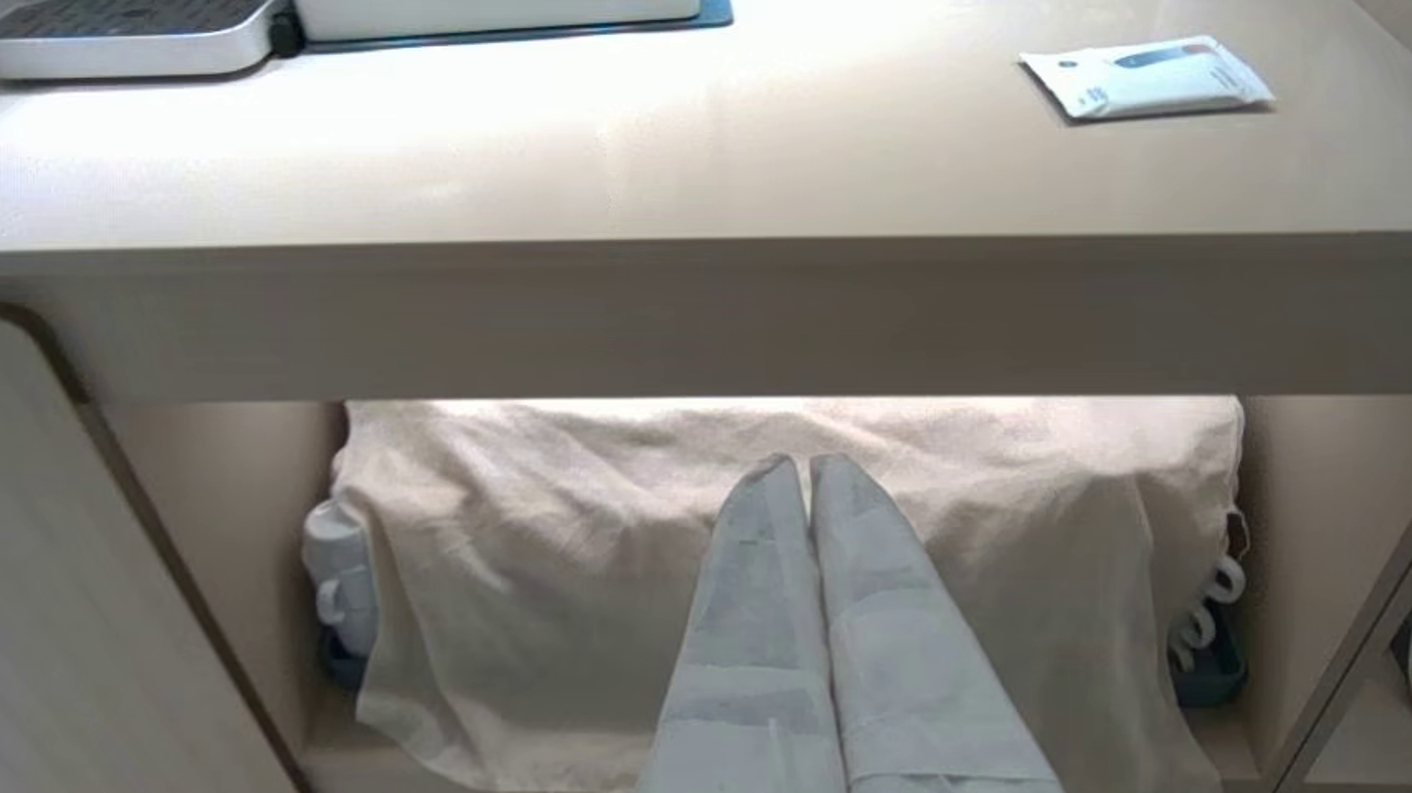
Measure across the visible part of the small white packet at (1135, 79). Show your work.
Actual span ≈ 12.8 cm
Endpoints: (1043, 88), (1253, 69)
Span in the image = √((1253 - 1043)² + (88 - 69)²) = 211 px
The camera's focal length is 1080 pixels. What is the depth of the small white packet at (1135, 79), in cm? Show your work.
Distance from the camera = focal length × actual span / span in the image = 1080 × 12.8 / 211 = 65.5 cm
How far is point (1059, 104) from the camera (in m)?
0.631
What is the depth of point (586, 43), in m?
0.736
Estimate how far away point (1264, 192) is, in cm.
55.1
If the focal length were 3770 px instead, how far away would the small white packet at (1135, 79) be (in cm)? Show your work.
Distance from the camera = focal length × actual span / span in the image = 3770 × 12.8 / 211 = 228.7 cm
